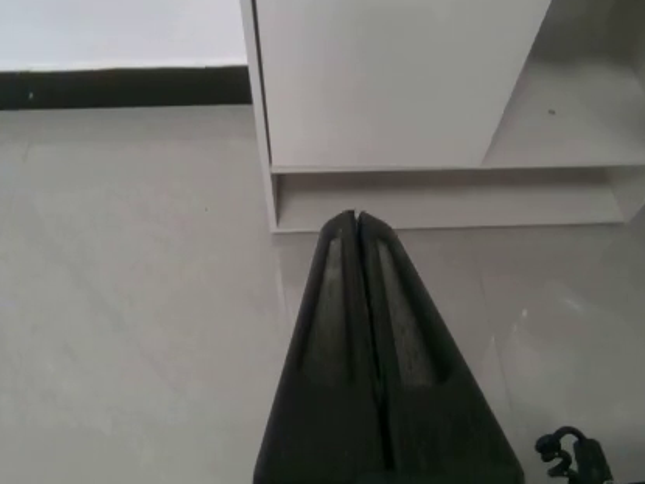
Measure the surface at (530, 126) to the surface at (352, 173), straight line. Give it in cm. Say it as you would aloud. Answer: Twenty-three centimetres
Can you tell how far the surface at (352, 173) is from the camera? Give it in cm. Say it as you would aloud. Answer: Seventy centimetres
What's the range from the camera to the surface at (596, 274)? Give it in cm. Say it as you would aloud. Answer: Sixty-five centimetres
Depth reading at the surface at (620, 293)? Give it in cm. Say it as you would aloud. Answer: Sixty-four centimetres
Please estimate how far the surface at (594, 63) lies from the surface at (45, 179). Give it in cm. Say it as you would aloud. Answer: Seventy-four centimetres
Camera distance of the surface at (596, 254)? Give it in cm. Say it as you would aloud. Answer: Sixty-seven centimetres
